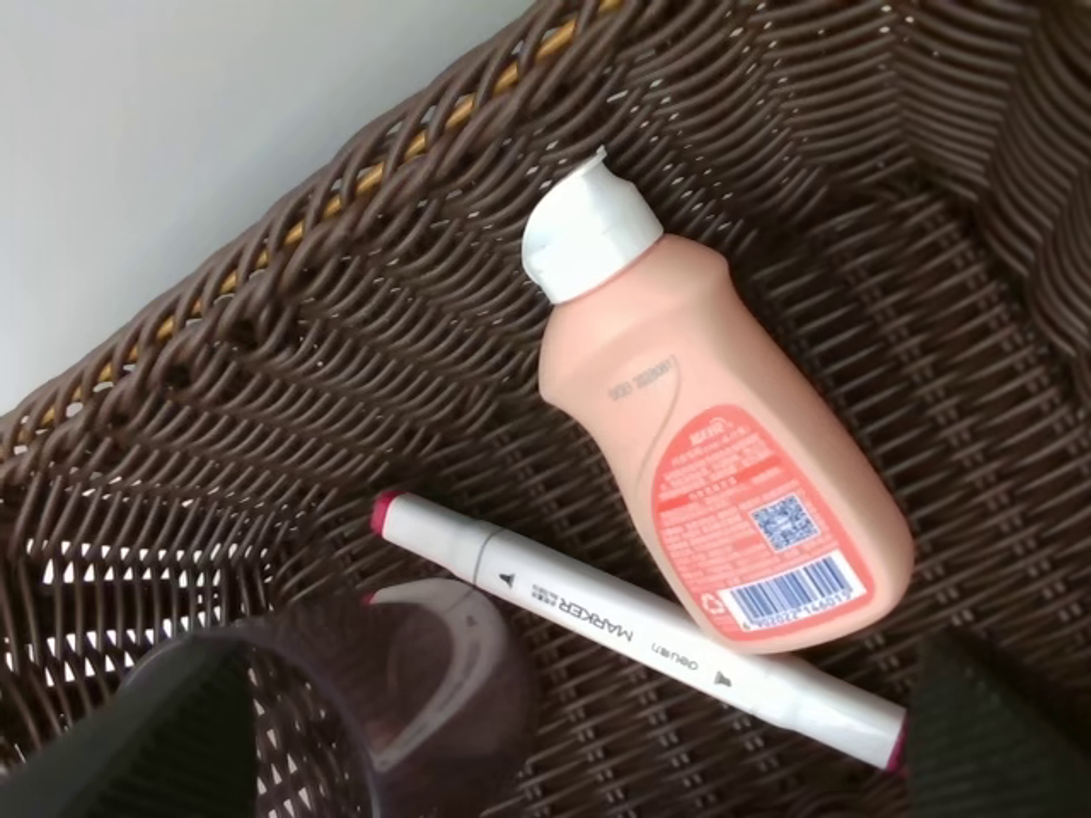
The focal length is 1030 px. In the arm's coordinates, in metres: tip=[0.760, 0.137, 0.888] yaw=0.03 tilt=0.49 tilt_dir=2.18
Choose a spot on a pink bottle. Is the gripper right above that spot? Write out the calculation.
Pink bottle: pixel (718, 460)
Going straight down, the gripper lands at: (710, 550)
Error right in the picture ≈ 0.003 m
Error up in the picture ≈ 0.020 m
Picture right, in the arm's axes = (cos(yaw), sin(yaw)) = (cos(0.03), sin(0.03)) = (1.000, 0.030)
Picture up, in the arm's axes = (-sin(yaw), cos(yaw)) = (-0.030, 1.000)
Move = error right × picture right + error up × picture up = 0.003 × (1.000, 0.030) + 0.020 × (-0.030, 1.000) = (0.002, 0.020) m
Goal = tip + move = (0.760, 0.137) + (0.002, 0.020) = (0.762, 0.157) m
Distance to move = √(0.002² + 0.020²) = 0.02010 m
Lined up (within 0.02 m)? 0.02010 ≥ 0.02, so no
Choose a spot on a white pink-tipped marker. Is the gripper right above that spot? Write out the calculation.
White pink-tipped marker: pixel (631, 631)
Going straight down, the gripper lands at: (710, 550)
Error right in the picture ≈ -0.025 m
Error up in the picture ≈ -0.025 m
Picture right, in the arm's axes = (cos(yaw), sin(yaw)) = (cos(0.03), sin(0.03)) = (1.000, 0.030)
Picture up, in the arm's axes = (-sin(yaw), cos(yaw)) = (-0.030, 1.000)
Move = error right × picture right + error up × picture up = -0.025 × (1.000, 0.030) + (-0.025) × (-0.030, 1.000) = (-0.024, -0.026) m
Goal = tip + move = (0.760, 0.137) + (-0.024, -0.026) = (0.736, 0.111) m
Distance to move = √((-0.024)² + (-0.026)²) = 0.035 m
Lined up (within 0.02 m)? 0.035 ≥ 0.02, so no
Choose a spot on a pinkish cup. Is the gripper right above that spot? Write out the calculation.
Pinkish cup: pixel (411, 684)
Going straight down, the gripper lands at: (710, 550)
Error right in the picture ≈ -0.066 m
Error up in the picture ≈ -0.030 m
Picture right, in the arm's axes = (cos(yaw), sin(yaw)) = (cos(0.03), sin(0.03)) = (1.000, 0.030)
Picture up, in the arm's axes = (-sin(yaw), cos(yaw)) = (-0.030, 1.000)
Move = error right × picture right + error up × picture up = -0.066 × (1.000, 0.030) + (-0.030) × (-0.030, 1.000) = (-0.065, -0.032) m
Goal = tip + move = (0.760, 0.137) + (-0.065, -0.032) = (0.695, 0.105) m
Distance to move = √((-0.065)² + (-0.032)²) = 0.072 m
Lined up (within 0.02 m)? 0.072 ≥ 0.02, so no
